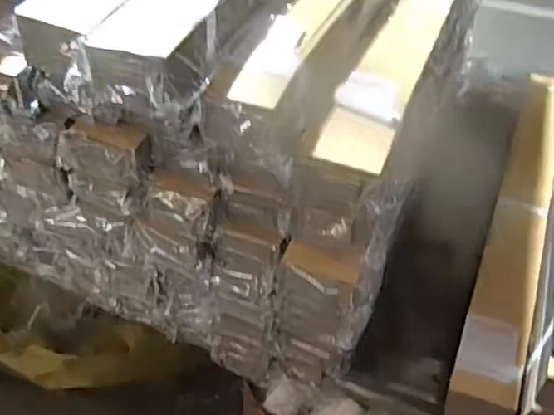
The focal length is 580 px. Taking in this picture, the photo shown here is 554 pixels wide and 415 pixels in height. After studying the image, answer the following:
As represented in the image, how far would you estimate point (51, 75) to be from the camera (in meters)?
0.634

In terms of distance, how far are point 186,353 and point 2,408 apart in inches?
22.05

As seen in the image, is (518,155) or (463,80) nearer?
(518,155)

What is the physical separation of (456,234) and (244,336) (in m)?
0.546

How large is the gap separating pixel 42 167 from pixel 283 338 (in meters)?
0.392

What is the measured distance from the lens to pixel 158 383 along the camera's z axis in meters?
1.644

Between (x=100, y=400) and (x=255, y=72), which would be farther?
(x=100, y=400)

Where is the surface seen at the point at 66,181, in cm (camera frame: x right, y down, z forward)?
(-25.2, -3.1, 71.0)

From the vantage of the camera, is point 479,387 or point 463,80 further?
point 463,80

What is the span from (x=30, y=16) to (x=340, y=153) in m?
0.330

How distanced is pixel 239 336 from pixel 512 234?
509 millimetres

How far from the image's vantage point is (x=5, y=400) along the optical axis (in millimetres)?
1725

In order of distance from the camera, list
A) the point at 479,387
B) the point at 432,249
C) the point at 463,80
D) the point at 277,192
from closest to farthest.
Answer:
1. the point at 277,192
2. the point at 479,387
3. the point at 432,249
4. the point at 463,80

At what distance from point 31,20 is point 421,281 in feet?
2.754

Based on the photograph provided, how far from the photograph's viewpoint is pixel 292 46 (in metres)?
0.644

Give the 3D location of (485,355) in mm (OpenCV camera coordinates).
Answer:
(300, 213, 813)

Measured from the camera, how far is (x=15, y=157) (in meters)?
0.726

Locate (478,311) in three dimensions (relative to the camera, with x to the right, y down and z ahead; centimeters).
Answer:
(30.5, 15.7, 85.7)

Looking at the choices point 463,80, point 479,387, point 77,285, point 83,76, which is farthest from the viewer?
point 463,80

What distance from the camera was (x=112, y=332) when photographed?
150.5 centimetres

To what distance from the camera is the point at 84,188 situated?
2.320ft

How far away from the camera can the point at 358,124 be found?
0.625 meters

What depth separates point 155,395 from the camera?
1.640m
